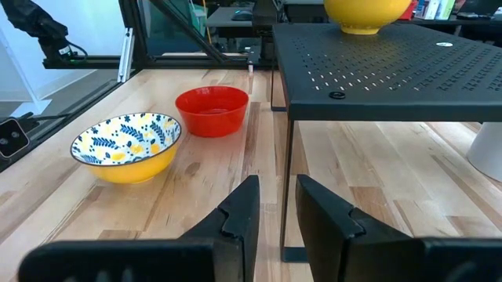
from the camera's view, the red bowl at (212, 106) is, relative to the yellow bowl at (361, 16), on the left.
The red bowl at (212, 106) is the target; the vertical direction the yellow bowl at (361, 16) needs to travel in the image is down.
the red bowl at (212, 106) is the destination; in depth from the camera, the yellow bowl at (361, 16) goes farther
